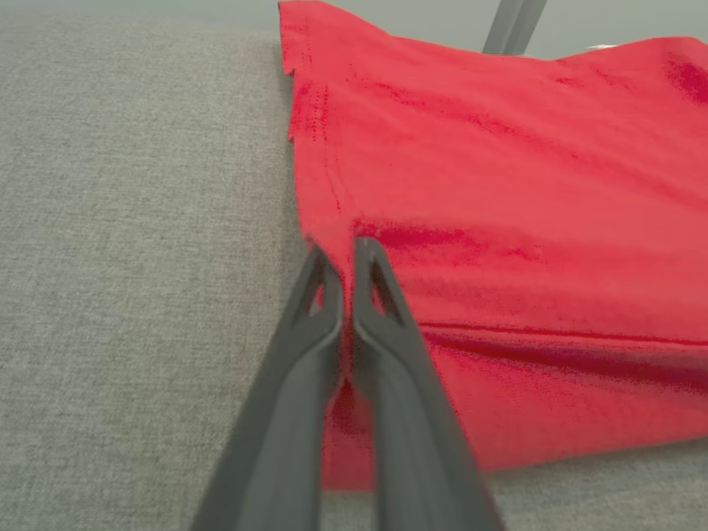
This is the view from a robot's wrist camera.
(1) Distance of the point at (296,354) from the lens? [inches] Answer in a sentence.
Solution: Relative to the camera, the point at (296,354) sits at a depth of 3.0 in.
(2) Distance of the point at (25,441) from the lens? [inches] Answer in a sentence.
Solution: Relative to the camera, the point at (25,441) sits at a depth of 5.1 in.
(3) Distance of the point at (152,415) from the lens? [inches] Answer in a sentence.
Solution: Relative to the camera, the point at (152,415) sits at a depth of 5.5 in.
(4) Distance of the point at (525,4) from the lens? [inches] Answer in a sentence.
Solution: Relative to the camera, the point at (525,4) sits at a depth of 24.5 in.
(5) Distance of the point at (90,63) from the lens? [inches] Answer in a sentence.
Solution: Relative to the camera, the point at (90,63) sits at a depth of 10.1 in.
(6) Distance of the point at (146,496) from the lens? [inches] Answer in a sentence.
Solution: Relative to the camera, the point at (146,496) sits at a depth of 5.0 in.
